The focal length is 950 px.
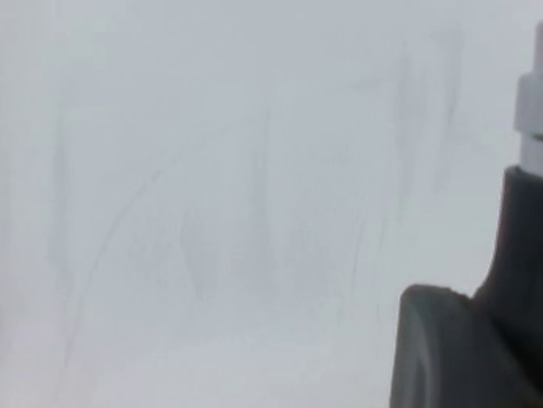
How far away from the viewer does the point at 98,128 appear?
0.673 ft

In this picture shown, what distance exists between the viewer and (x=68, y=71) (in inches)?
7.59

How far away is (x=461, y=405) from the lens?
0.083 meters

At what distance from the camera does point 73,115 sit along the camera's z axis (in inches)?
7.85

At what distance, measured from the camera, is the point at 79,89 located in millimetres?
196

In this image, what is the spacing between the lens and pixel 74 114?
199 mm
